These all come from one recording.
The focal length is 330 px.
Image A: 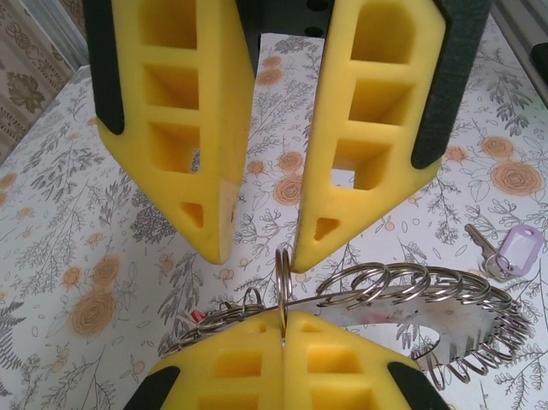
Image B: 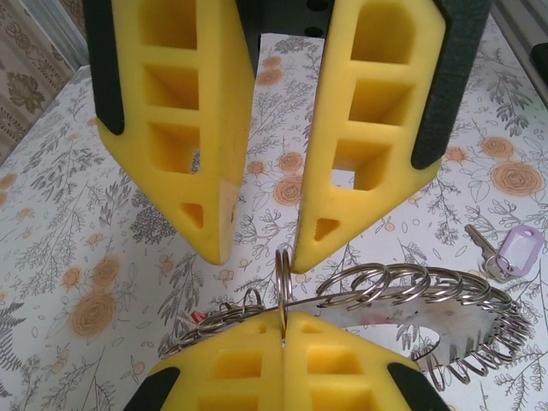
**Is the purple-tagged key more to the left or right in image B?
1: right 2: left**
1

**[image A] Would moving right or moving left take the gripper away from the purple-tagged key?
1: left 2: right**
1

